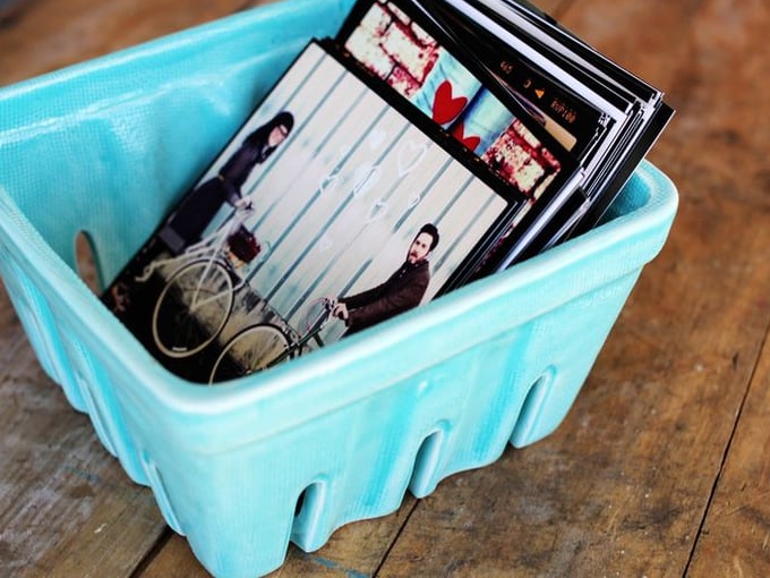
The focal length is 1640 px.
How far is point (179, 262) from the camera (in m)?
0.392
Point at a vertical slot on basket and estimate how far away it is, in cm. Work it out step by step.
Pixel: (532, 408)
Edges: (515, 445), (549, 368)
Size in pixels = √((549 - 515)² + (445 - 368)²) = 84 px
Physical size ≈ 1.9 cm
Distance from the camera = focal length · physical size / size in pixels = 1640 · 1.9 / 84 = 37.1 cm
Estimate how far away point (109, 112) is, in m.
0.385
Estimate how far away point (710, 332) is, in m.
0.415
